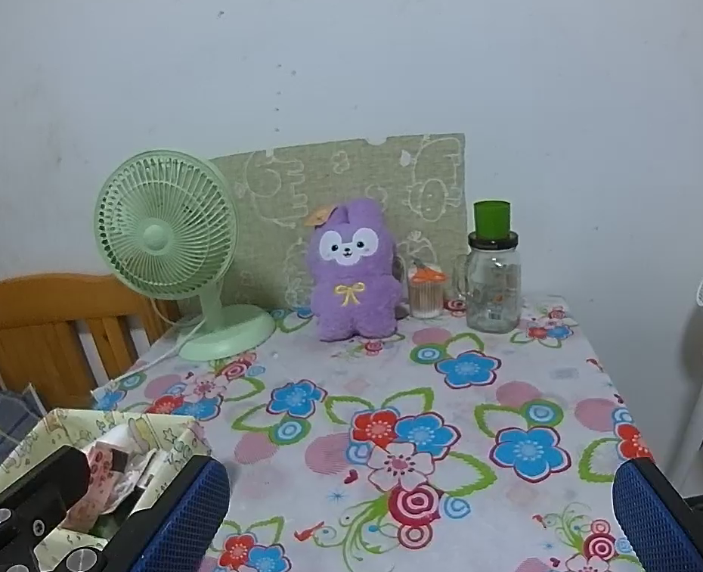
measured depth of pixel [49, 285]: 87.5 centimetres
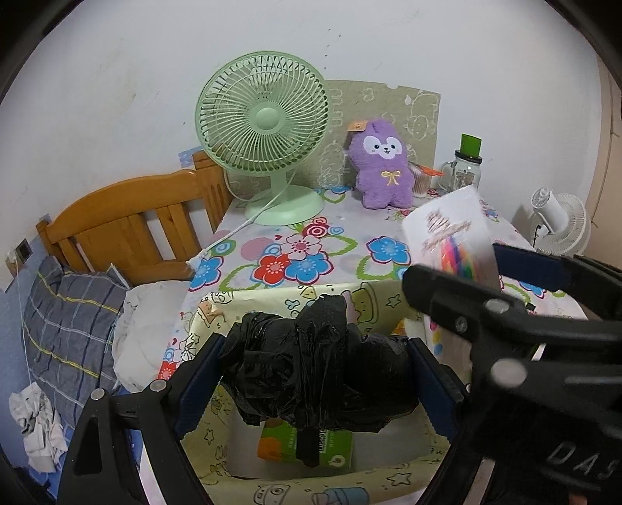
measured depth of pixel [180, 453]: 4.0 centimetres
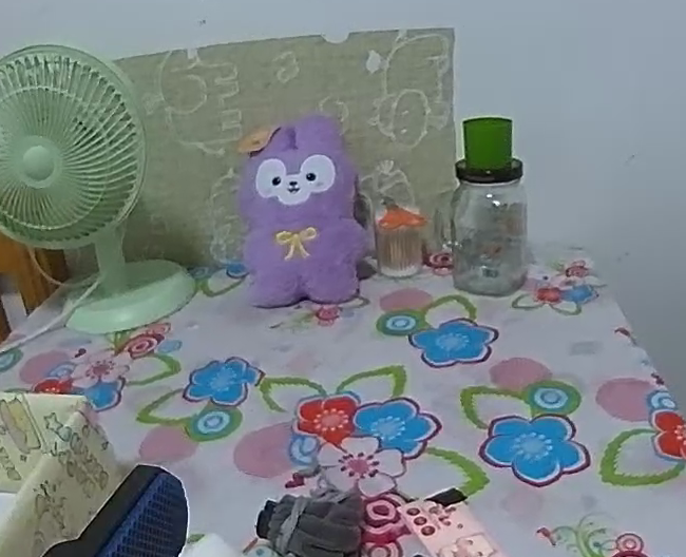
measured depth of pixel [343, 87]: 76.1 centimetres
